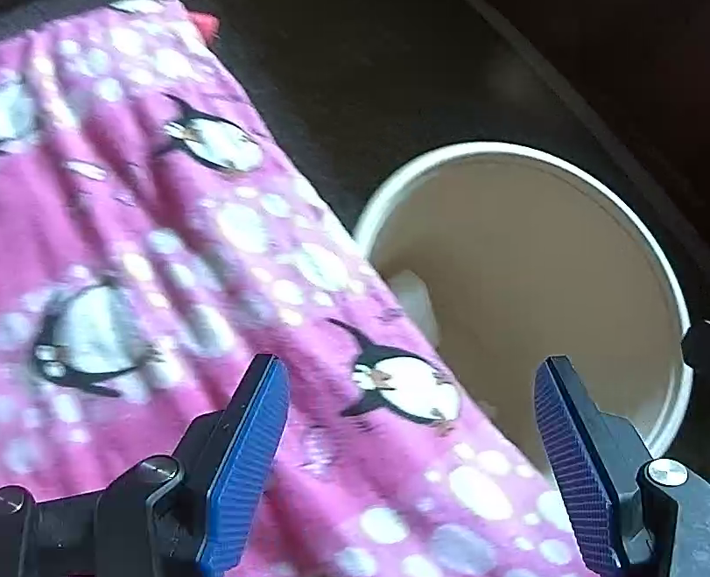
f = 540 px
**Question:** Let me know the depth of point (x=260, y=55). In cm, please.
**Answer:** ~101.7 cm

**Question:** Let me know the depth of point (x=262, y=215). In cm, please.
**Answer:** ~23.6 cm

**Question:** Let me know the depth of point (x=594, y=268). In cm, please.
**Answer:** ~44.9 cm

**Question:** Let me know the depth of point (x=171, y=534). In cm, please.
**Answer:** ~7.0 cm

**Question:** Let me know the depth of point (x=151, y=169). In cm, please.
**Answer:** ~23.4 cm

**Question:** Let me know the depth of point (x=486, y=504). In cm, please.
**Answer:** ~18.2 cm

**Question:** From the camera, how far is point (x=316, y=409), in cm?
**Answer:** ~20.0 cm

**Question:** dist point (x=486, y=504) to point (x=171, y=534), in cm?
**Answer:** ~14.0 cm

